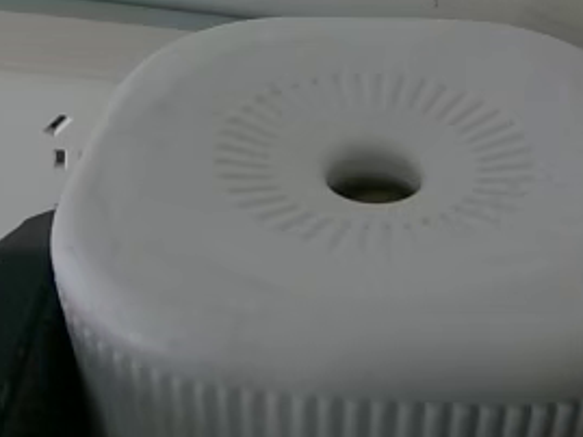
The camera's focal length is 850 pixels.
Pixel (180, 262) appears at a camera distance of 6.5 cm.
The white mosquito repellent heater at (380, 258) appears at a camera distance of 6.6 cm.
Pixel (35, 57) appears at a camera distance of 17.4 cm.
